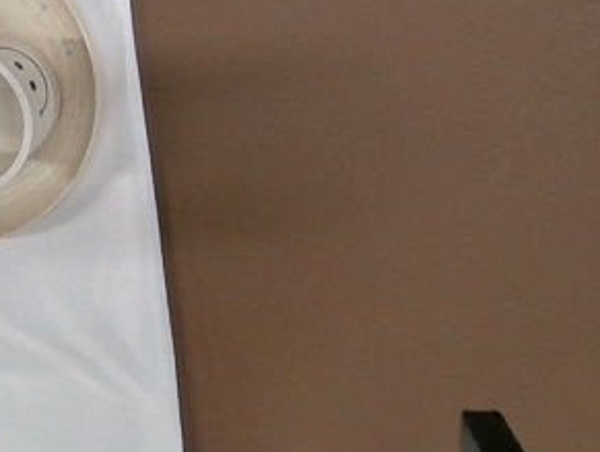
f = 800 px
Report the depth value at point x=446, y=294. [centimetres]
60.6

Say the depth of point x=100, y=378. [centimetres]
62.3

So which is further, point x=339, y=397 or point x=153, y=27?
point x=339, y=397

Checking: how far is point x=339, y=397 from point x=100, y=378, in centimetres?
18.4

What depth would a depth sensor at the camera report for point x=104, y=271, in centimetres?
59.5

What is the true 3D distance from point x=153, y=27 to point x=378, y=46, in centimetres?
15.6

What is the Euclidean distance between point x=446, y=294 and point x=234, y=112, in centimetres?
20.8

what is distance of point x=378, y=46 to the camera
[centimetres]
54.4

